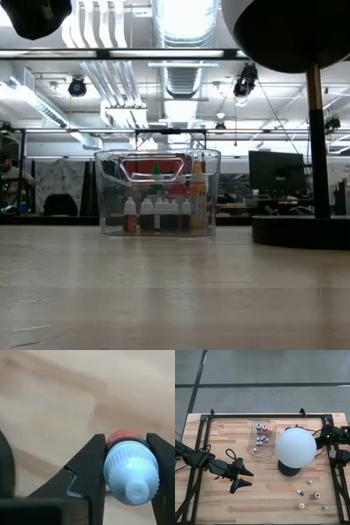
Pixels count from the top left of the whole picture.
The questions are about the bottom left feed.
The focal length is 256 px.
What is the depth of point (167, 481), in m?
0.084
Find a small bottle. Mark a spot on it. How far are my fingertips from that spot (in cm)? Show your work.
Where the fingertips would meet: pixel (130, 448), depth ~ 10.9 cm
Small bottle: pixel (128, 470), depth ~ 7.2 cm
Ahead = object depth - fingertip depth = 7.2 - 10.9 = -3.7 cm
Right of the fingertips ~ -0.4 cm
Down from the fingertips ~ 0.0 cm
Distance = sqrt(ahead**2 + right**2 + down**2) = sqrt((-3.7)**2 + (-0.4)**2 + 0.0**2) = 3.7 cm
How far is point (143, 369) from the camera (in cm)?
26.8
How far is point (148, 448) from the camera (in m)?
0.088
